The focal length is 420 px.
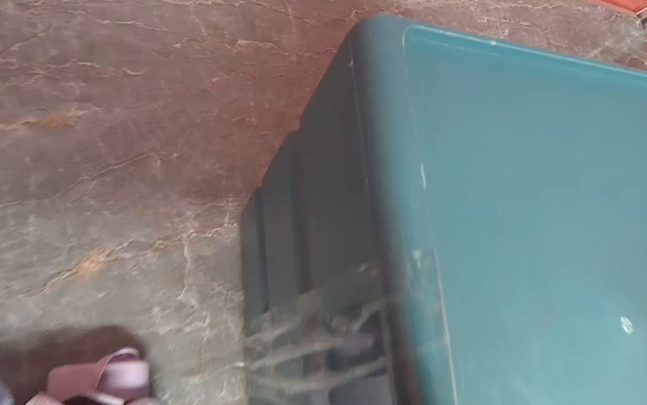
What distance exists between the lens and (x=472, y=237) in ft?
0.415

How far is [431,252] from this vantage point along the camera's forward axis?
0.116 metres

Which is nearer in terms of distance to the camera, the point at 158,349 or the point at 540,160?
the point at 540,160

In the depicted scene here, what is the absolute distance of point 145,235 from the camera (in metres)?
0.305

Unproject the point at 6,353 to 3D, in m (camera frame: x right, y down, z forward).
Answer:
(-0.194, 0.087, 0.259)

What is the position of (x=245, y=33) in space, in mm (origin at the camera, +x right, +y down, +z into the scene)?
(-68, -139, 384)

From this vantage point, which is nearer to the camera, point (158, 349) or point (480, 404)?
point (480, 404)

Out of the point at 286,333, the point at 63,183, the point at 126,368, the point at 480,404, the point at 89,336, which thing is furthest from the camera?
the point at 63,183

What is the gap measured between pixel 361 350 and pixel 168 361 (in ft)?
0.681

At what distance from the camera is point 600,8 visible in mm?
603

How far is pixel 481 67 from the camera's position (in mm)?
149

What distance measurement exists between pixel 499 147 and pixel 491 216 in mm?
25

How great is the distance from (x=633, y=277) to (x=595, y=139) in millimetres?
51

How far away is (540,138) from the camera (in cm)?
15.0

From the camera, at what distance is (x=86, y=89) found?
12.67 inches

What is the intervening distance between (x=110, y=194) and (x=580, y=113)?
0.958ft

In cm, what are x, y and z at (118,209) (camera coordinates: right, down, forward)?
(-14.5, 0.6, 30.4)

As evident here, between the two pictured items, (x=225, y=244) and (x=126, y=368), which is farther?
(x=225, y=244)

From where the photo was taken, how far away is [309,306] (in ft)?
0.562

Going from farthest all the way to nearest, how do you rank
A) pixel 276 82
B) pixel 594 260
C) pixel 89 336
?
pixel 276 82 > pixel 89 336 > pixel 594 260

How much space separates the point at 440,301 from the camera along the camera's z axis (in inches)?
4.44

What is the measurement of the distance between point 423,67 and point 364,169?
3.9 cm

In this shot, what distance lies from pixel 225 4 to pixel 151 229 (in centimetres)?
20.1
